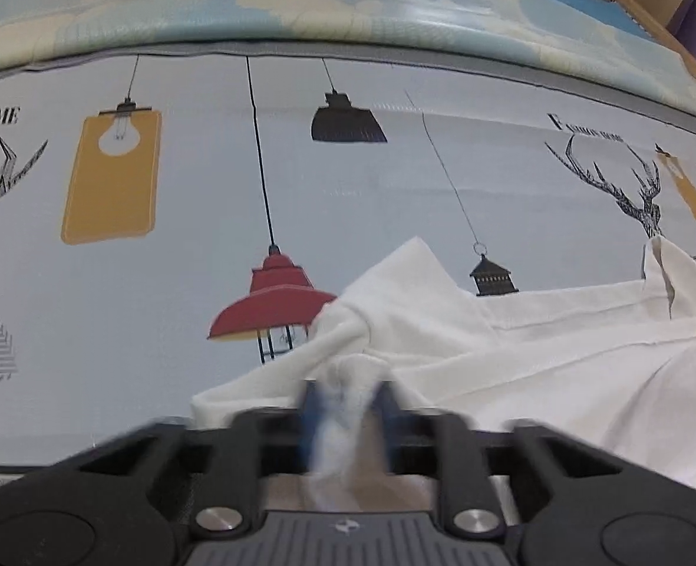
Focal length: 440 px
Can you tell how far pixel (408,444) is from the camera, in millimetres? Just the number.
97
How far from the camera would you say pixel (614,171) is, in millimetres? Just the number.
394
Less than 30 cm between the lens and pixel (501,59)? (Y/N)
N
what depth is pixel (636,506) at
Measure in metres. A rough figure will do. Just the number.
0.05
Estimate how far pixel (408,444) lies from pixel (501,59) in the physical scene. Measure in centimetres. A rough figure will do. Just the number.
50
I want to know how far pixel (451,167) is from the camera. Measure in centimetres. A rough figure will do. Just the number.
32
